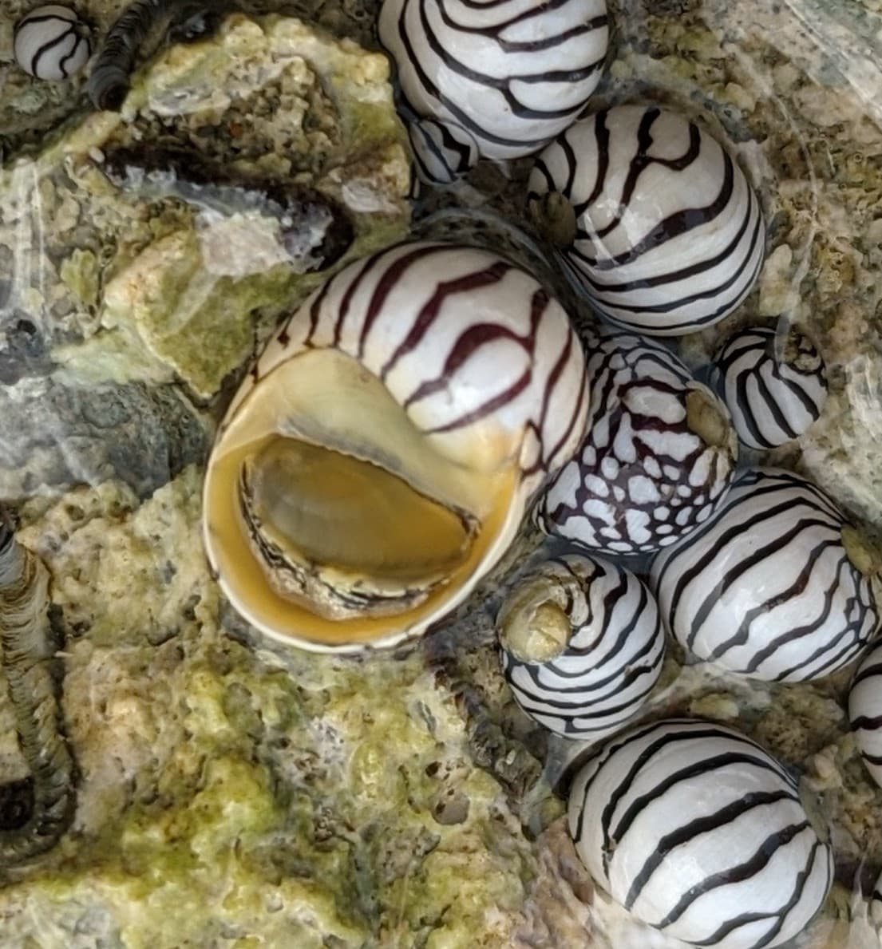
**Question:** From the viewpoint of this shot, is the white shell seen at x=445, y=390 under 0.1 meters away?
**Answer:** yes

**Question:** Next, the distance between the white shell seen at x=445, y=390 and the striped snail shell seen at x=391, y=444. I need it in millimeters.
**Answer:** 5 millimeters

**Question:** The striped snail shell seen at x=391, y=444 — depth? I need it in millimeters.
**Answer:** 50 millimeters

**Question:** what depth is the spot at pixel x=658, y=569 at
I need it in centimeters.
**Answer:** 5.6 centimeters

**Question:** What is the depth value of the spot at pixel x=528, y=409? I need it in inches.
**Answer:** 1.8 inches

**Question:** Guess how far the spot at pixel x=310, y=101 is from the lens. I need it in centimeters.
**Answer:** 5.0 centimeters

